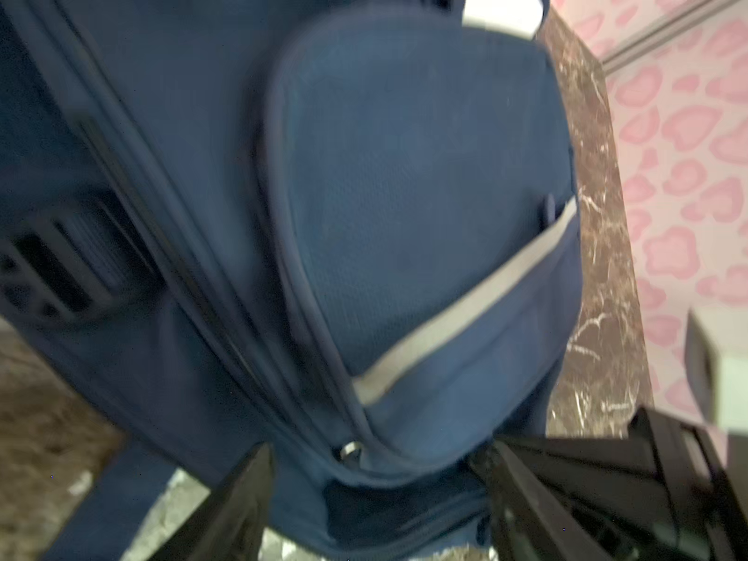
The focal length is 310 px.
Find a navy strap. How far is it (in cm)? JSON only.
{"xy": [96, 536], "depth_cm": 11.8}
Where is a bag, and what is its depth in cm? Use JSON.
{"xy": [258, 199], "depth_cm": 9.6}
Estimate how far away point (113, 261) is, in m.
0.098
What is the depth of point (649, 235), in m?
0.600
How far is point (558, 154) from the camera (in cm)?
20.9
